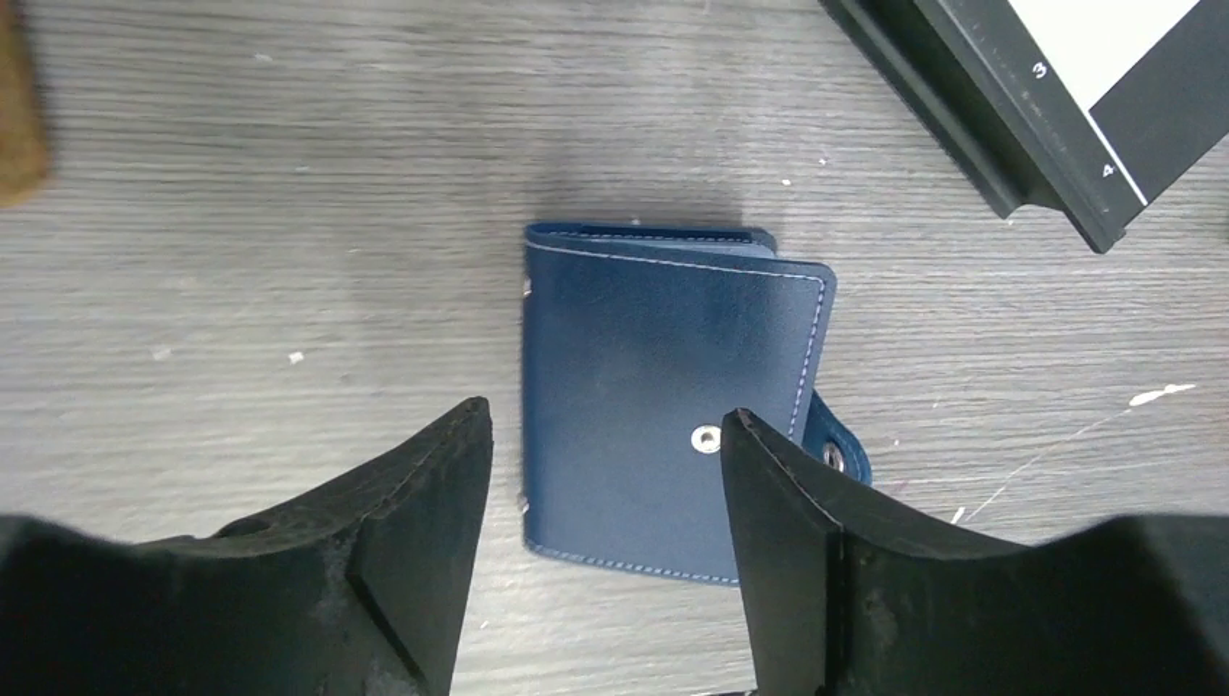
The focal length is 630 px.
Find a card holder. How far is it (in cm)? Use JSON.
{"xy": [676, 319], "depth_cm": 16.6}
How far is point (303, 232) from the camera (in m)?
0.164
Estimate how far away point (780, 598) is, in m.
0.098
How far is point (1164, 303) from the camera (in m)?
0.223
